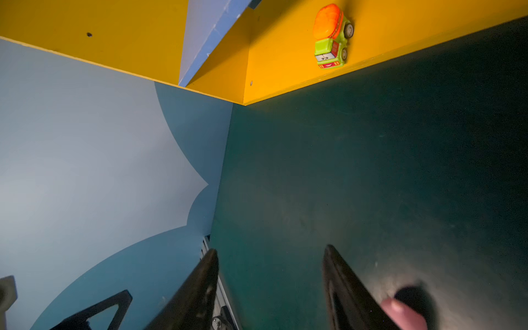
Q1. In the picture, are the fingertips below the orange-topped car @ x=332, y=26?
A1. yes

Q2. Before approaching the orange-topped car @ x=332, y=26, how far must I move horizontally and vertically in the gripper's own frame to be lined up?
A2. right: 6.5 centimetres / up: 11.2 centimetres

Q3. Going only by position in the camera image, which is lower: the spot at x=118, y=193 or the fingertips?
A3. the fingertips

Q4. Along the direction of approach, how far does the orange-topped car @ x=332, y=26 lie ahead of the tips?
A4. 15.2 centimetres

